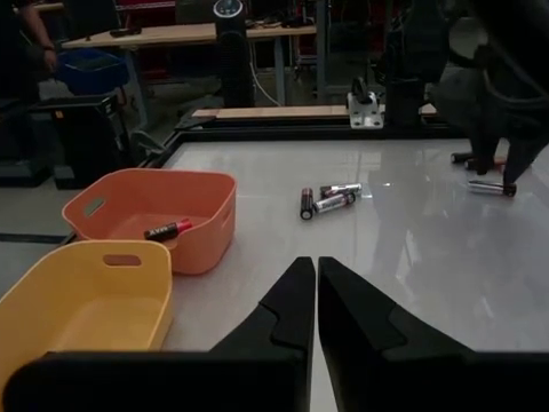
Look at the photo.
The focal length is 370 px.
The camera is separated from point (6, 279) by 66.2 in.
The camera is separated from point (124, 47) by 112.2 in.
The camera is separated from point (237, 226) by 16.1 in.
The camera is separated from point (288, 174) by 19.9 in.
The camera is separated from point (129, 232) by 15.9 in.
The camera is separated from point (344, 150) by 21.9 in.
